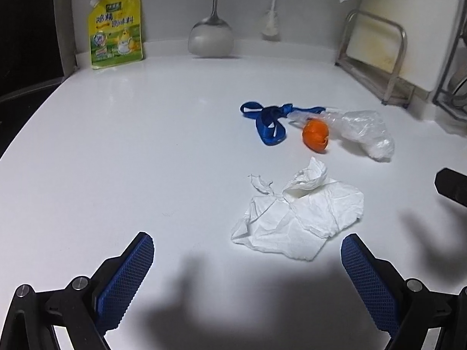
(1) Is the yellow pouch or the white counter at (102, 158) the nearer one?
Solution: The white counter.
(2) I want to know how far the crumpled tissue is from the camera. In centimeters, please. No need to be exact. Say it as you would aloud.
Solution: Eighteen centimetres.
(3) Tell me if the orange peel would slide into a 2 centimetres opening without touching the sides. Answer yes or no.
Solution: No.
